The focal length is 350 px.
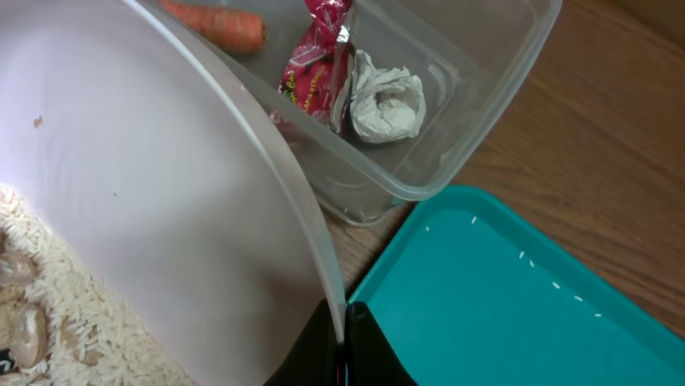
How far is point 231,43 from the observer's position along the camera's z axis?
0.256 meters

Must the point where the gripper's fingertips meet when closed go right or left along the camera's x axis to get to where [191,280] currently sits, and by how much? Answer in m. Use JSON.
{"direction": "left", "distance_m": 0.049}

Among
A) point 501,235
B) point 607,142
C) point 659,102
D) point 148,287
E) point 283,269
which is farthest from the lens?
point 659,102

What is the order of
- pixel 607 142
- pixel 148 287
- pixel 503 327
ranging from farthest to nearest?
pixel 607 142 → pixel 503 327 → pixel 148 287

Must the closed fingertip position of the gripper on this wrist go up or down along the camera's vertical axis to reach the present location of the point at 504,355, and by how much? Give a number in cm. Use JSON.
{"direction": "down", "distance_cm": 8.2}

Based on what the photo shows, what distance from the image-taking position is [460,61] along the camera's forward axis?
0.311 m

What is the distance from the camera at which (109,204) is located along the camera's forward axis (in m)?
0.119

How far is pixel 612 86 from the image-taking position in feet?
1.141

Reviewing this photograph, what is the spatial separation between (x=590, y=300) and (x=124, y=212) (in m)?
0.316

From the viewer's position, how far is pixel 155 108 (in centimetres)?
10.3

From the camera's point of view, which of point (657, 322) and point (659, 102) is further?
point (659, 102)

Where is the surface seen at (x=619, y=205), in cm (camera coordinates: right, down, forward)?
(24.5, 1.0, 30.6)

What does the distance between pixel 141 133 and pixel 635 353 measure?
0.356 meters

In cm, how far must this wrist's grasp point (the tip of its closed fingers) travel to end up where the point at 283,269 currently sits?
2.0

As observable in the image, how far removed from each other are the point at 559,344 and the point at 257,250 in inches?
10.28

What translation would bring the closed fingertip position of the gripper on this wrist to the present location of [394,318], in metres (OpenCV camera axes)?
(0.037, 0.053, 0.146)

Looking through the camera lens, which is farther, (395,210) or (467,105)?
(467,105)

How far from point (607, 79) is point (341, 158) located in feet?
1.123

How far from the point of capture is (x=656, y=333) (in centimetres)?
26.1

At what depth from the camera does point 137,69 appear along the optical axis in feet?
0.323

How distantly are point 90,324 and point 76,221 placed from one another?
0.125 ft

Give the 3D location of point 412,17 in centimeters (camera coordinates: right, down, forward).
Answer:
(6.2, -15.8, 31.2)

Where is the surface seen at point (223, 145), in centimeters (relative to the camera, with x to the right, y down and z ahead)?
(-3.2, -1.3, 9.4)

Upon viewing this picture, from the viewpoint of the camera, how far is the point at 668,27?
14.72 inches

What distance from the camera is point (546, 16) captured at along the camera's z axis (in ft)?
0.691

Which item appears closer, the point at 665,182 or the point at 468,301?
the point at 468,301

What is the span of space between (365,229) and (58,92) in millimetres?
193
